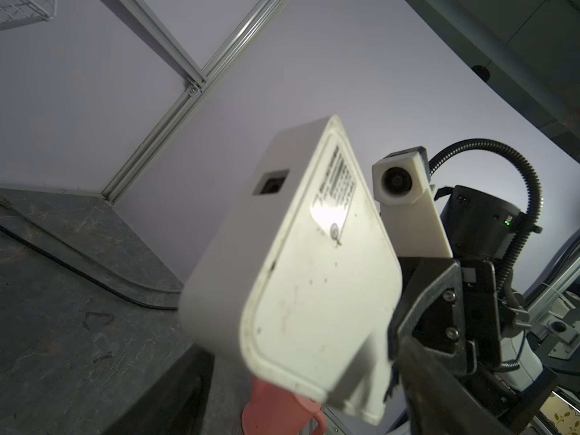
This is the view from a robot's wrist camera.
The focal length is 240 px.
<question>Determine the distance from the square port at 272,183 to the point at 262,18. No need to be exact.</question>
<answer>About 789 millimetres.</answer>
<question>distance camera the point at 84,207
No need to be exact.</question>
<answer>About 586 millimetres.</answer>
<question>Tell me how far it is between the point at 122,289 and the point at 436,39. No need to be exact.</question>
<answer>About 943 millimetres.</answer>
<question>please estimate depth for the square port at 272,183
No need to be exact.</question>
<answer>About 71 millimetres.</answer>
